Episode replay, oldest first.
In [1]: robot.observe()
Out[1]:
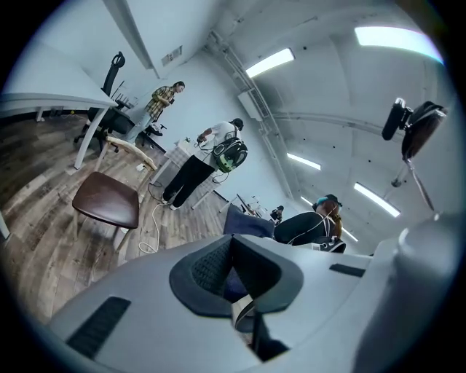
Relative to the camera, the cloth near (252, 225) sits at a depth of 0.19 metres.
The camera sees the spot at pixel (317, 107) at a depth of 1.83 metres.
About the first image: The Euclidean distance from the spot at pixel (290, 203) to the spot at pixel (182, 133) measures 6.04 metres.
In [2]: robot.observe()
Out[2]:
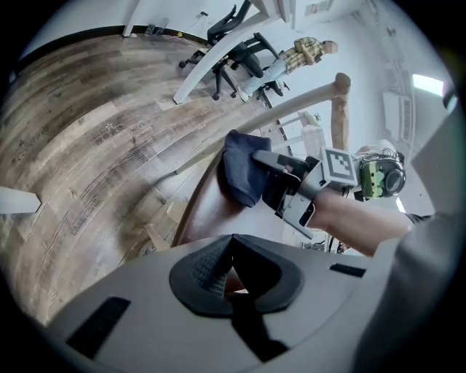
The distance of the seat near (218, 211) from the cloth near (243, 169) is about 0.09 metres.
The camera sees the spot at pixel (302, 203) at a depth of 0.15 metres.
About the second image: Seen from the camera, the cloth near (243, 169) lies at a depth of 0.21 metres.
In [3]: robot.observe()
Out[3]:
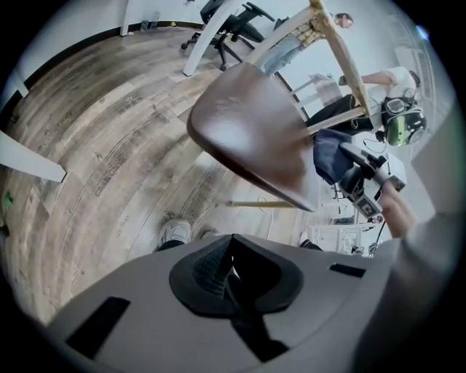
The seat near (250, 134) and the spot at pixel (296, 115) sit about 0.28 metres from each other.
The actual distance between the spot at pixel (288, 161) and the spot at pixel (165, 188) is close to 0.45 metres.
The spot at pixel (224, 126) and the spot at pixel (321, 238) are 2.86 metres apart.
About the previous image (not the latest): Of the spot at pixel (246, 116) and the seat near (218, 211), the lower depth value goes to the seat near (218, 211).
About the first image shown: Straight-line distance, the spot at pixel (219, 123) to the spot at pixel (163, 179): 1.48 metres.
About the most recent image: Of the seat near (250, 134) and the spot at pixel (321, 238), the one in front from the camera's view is the seat near (250, 134).
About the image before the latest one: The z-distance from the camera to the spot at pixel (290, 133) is 2.53 metres.
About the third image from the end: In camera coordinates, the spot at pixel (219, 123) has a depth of 1.37 metres.
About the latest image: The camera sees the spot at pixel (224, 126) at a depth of 0.12 metres.
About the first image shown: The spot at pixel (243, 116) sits 3.33 metres from the camera.
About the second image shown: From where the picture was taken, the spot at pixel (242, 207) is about 0.22 metres away.
